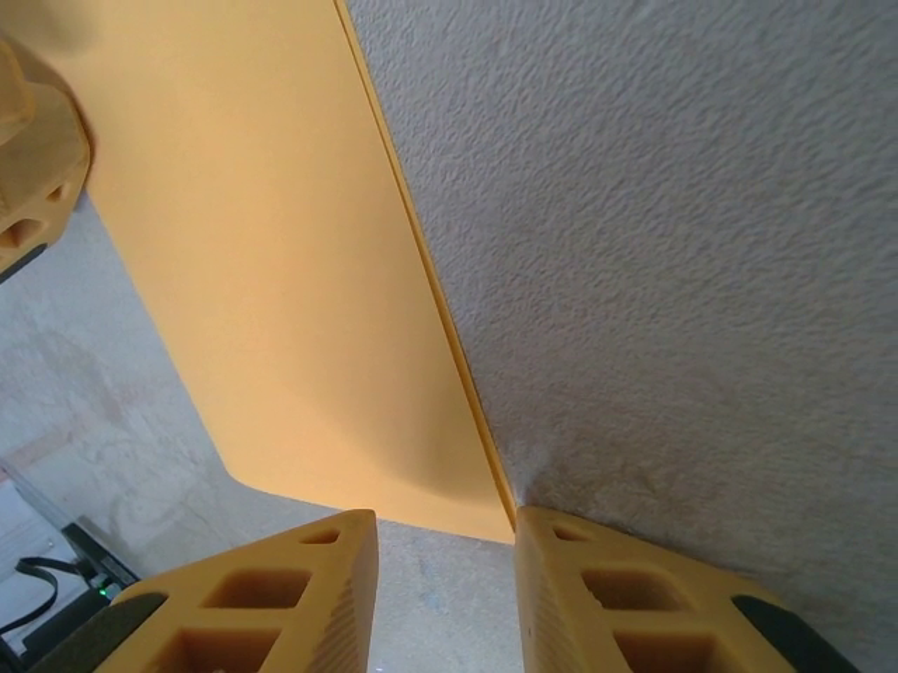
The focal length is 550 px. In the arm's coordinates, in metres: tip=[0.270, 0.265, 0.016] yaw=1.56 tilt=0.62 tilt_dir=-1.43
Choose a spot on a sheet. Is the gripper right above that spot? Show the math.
Sheet: pixel (267, 281)
Where the gripper would land: (473, 504)
Error right in the picture ≈ -0.046 m
Error up in the picture ≈ 0.032 m
Picture right, in the arm's axes = (cos(yaw), sin(yaw)) = (cos(1.56), sin(1.56)) = (0.011, 1.000)
Picture up, in the arm's axes = (-sin(yaw), cos(yaw)) = (-1.000, 0.011)
Move = error right * picture right + error up * picture up = -0.046 * (0.011, 1.000) + 0.032 * (-1.000, 0.011) = (-0.033, -0.046) m
New position = tip + move = (0.270, 0.265) + (-0.033, -0.046) = (0.237, 0.219) m
Distance to move = sqrt((-0.033)^2 + (-0.046)^2) = 0.057 m
Lined up (within 0.02 m)? 0.057 >= 0.02, so no
